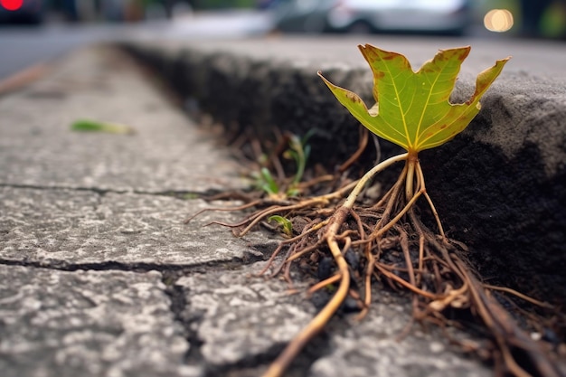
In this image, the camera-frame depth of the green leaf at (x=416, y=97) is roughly 38.9 cm.
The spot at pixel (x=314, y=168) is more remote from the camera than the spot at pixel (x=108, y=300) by 17.0 cm.
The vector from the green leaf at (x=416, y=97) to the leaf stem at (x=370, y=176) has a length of 4.5 cm.
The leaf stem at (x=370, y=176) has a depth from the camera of 40.9 cm.
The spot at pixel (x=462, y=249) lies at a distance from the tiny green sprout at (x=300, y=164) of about 14.7 cm.
